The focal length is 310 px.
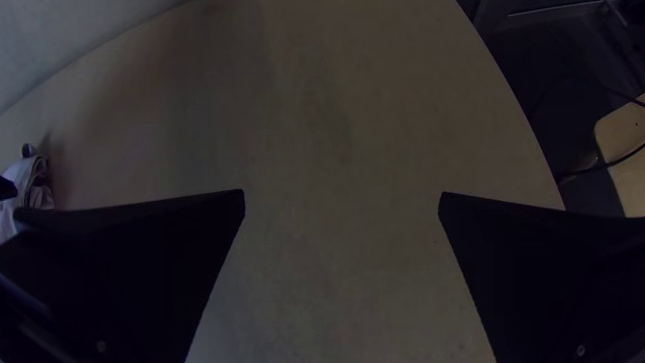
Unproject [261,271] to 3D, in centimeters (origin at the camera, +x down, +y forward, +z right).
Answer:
(8.4, 27.7, -5.6)

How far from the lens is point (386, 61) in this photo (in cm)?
30.8

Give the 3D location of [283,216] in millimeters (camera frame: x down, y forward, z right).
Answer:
(33, 286, -35)

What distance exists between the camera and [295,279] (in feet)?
0.890

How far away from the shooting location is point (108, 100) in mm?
353

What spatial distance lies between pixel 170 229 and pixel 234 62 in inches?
12.28

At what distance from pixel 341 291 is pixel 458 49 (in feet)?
0.918

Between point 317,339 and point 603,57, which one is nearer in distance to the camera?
point 317,339

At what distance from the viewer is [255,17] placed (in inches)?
13.73

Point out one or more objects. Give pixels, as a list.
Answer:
- shirt (1, 221)

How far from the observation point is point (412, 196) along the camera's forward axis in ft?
0.899

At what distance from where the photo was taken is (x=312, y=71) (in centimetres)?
31.7

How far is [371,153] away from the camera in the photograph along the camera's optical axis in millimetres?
288

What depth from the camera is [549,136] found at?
3.582 feet

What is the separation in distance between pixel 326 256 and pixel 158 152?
0.218 meters

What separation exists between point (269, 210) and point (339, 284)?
0.093 meters

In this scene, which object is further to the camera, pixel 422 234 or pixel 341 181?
pixel 341 181

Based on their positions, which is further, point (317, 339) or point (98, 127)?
point (98, 127)
